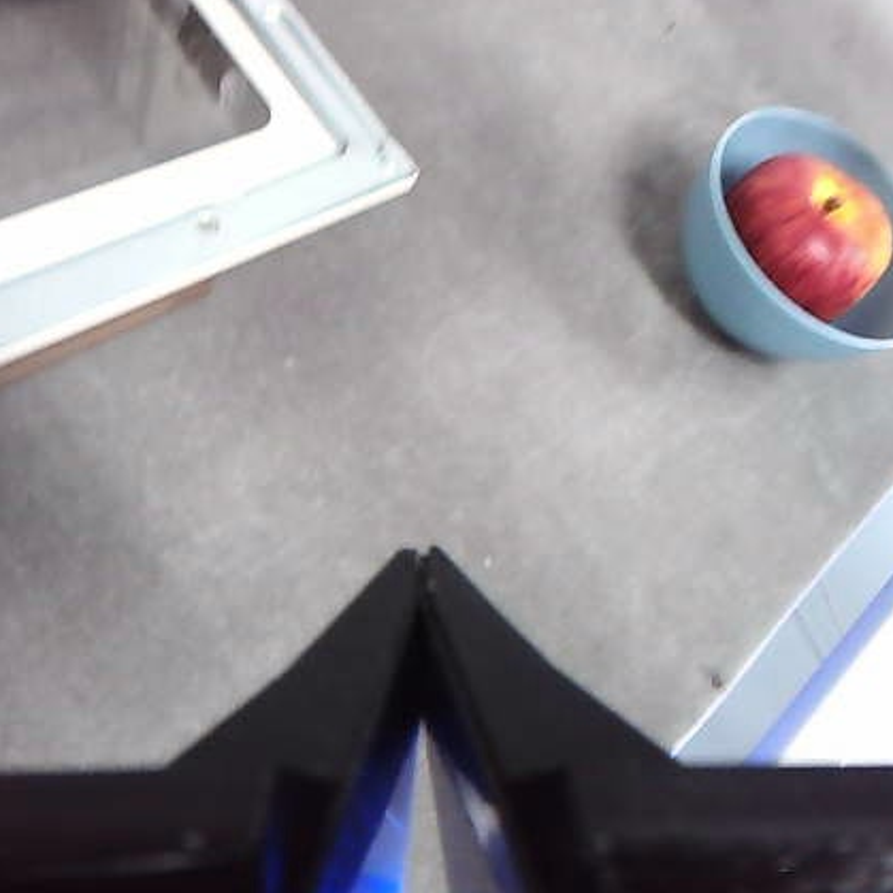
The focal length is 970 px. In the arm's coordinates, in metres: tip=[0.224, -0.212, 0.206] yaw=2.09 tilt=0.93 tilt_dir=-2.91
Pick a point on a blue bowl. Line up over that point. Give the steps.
Blue bowl: at (723, 267)
Where the gripper would land: (188, 806)
Error right in the picture ~ 0.195 m
Error up in the picture ~ 0.213 m
Picture right, in the arm's axes = (cos(yaw), sin(yaw)) = (cos(2.09), sin(2.09)) = (-0.496, 0.868)
Picture up, in the arm's axes = (-sin(yaw), cos(yaw)) = (-0.868, -0.496)
Move = error right * picture right + error up * picture up = 0.195 * (-0.496, 0.868) + 0.213 * (-0.868, -0.496) = (-0.282, 0.064) m
New position = tip + move = (0.224, -0.212) + (-0.282, 0.064) = (-0.058, -0.148) m
Length of the move = sqrt((-0.282)**2 + 0.064**2) = 0.289 m
Lined up already (within 0.02 m)? 0.289 >= 0.02, so no
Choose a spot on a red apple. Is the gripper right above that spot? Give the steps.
Red apple: at (808, 229)
Where the gripper would land: (188, 806)
Error right in the picture ~ 0.228 m
Error up in the picture ~ 0.228 m
Picture right, in the arm's axes = (cos(yaw), sin(yaw)) = (cos(2.09), sin(2.09)) = (-0.496, 0.868)
Picture up, in the arm's axes = (-sin(yaw), cos(yaw)) = (-0.868, -0.496)
Move = error right * picture right + error up * picture up = 0.228 * (-0.496, 0.868) + 0.228 * (-0.868, -0.496) = (-0.311, 0.085) m
New position = tip + move = (0.224, -0.212) + (-0.311, 0.085) = (-0.087, -0.127) m
Length of the move = sqrt((-0.311)**2 + 0.085**2) = 0.322 m
Lined up (within 0.02 m)? 0.322 >= 0.02, so no
